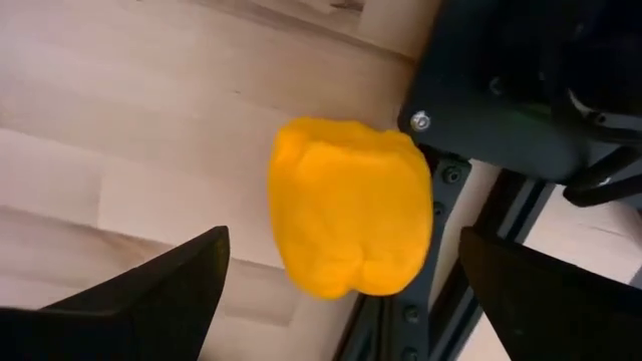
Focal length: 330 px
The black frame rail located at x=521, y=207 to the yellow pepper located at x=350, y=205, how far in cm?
12.0 centimeters
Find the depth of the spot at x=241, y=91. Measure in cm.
16.4 centimeters
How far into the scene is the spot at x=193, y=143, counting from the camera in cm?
17.1 centimeters
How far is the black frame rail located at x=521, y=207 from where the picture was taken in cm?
18.3 centimeters
